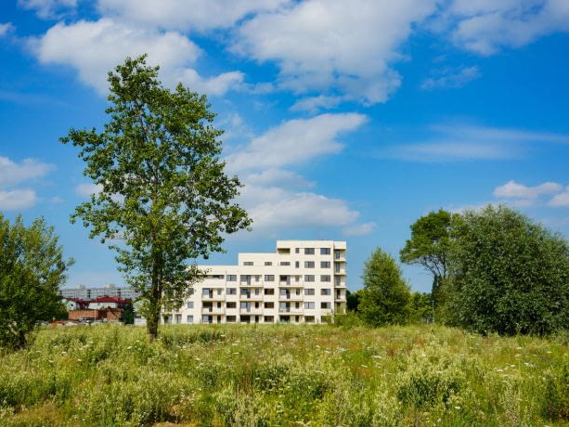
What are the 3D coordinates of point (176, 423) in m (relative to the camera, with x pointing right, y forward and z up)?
(-2.05, 9.52, -3.99)

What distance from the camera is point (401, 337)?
2368 centimetres

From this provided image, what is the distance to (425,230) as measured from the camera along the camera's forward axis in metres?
79.2

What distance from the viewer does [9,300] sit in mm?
19608

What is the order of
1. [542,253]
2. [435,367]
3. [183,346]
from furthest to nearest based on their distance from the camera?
[542,253]
[183,346]
[435,367]

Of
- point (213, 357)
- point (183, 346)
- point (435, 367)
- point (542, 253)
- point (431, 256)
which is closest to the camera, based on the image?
point (435, 367)

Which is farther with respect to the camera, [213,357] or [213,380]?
[213,357]

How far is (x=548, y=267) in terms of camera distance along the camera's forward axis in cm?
3143

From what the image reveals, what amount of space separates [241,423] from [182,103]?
63.4 ft

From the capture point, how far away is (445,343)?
16549 millimetres

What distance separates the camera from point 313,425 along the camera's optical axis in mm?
8745

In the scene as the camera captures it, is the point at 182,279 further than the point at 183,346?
Yes

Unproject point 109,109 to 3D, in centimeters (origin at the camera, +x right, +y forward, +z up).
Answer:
(-873, 2502, 518)

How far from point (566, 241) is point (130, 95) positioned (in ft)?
93.6

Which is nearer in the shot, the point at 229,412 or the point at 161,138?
the point at 229,412

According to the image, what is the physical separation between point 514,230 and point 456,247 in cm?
401

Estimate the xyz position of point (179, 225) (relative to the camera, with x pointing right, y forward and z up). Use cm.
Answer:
(-484, 2312, -53)

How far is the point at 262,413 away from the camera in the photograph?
894cm

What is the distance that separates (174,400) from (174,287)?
14.6 m

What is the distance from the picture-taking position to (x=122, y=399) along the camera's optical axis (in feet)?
30.8

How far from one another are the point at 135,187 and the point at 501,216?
78.6ft

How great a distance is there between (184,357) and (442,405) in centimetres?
851

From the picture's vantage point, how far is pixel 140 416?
870cm
